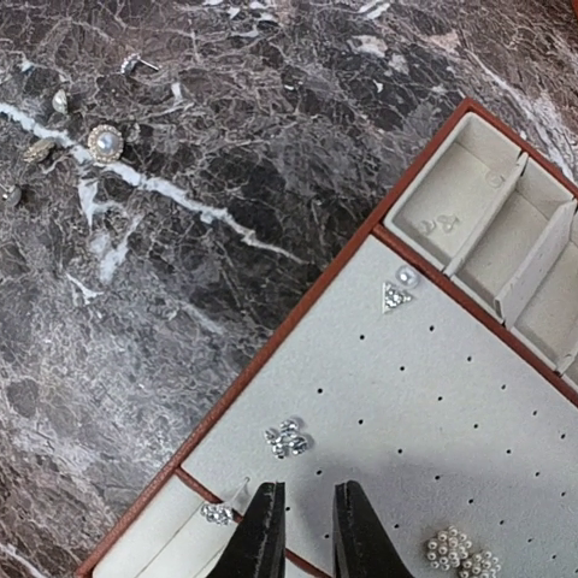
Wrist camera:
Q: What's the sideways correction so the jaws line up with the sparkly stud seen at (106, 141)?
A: left: 3.0 inches
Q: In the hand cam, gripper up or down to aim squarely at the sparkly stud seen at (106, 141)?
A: up
